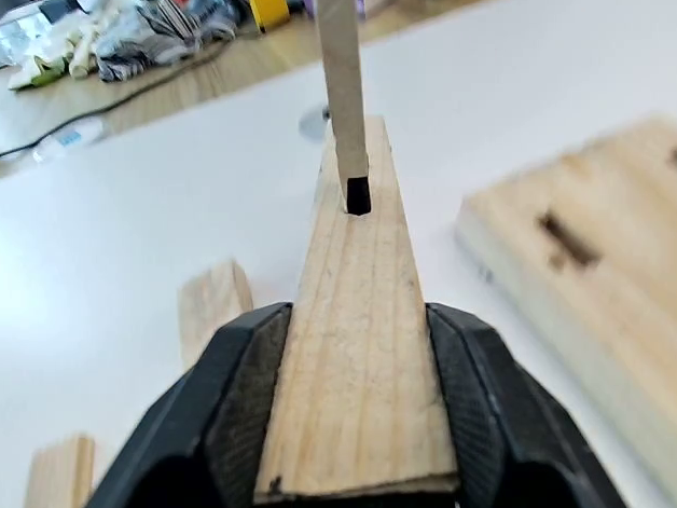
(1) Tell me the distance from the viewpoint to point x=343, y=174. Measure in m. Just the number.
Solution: 0.116
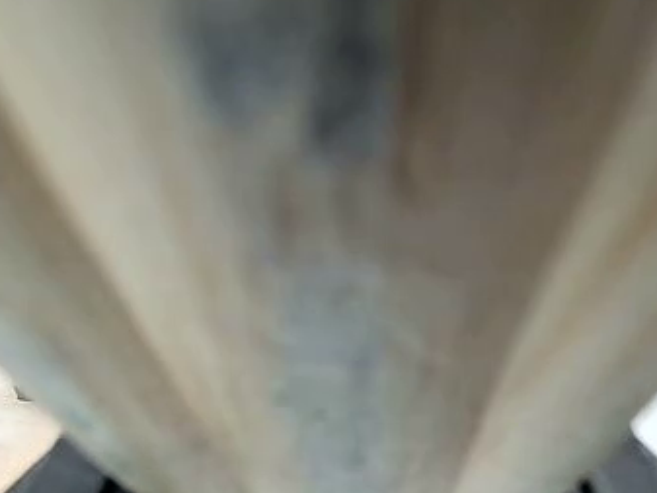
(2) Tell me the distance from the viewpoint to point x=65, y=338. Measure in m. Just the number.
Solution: 0.050
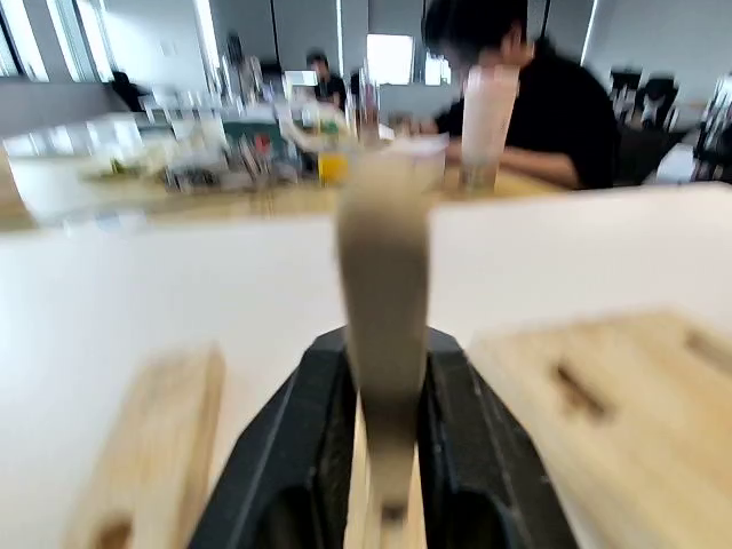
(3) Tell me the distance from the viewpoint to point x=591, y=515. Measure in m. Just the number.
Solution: 0.112
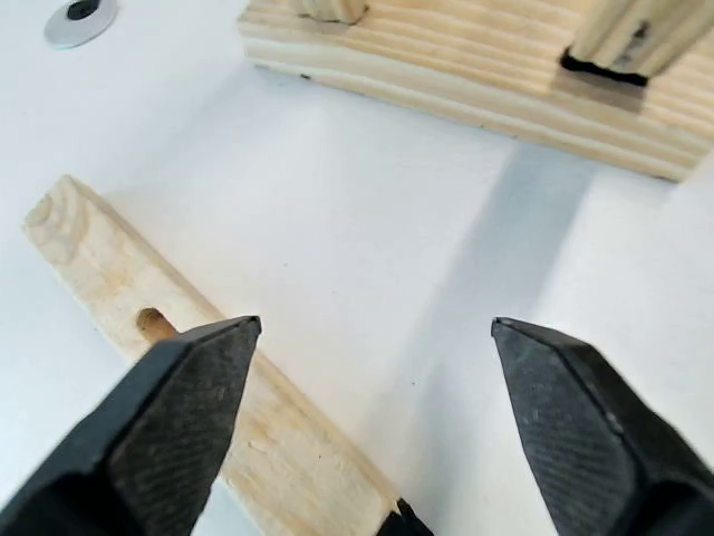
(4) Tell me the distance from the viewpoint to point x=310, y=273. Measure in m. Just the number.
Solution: 0.159
